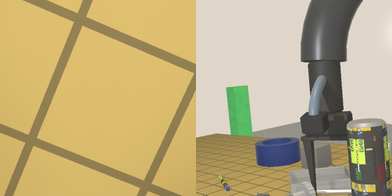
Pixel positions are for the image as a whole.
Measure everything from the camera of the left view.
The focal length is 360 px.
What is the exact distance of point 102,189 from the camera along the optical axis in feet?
0.432

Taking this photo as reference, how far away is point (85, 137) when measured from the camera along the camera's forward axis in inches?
5.07

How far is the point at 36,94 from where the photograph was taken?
0.125m

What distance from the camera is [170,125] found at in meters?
0.132

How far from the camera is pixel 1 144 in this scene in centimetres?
12.6

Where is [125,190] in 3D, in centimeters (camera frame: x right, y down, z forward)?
(1.0, 3.5, 13.3)

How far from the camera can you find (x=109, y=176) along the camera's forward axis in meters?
0.131

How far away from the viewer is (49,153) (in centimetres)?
12.8

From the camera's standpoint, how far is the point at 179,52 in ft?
0.423

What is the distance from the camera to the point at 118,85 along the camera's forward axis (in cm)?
12.8
